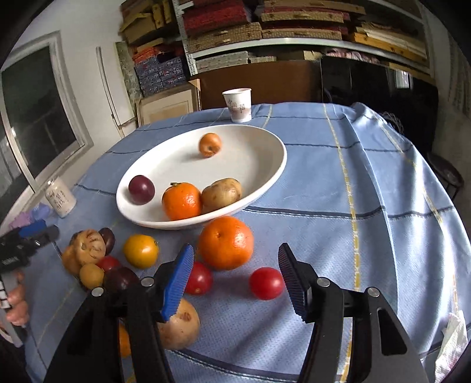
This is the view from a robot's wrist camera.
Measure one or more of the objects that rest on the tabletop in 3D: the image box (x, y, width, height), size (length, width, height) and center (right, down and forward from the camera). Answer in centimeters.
yellow tomato: [123, 235, 36, 34]; [3.6, 2.7, 3.4]; [-9.4, 6.4, 16.2] cm

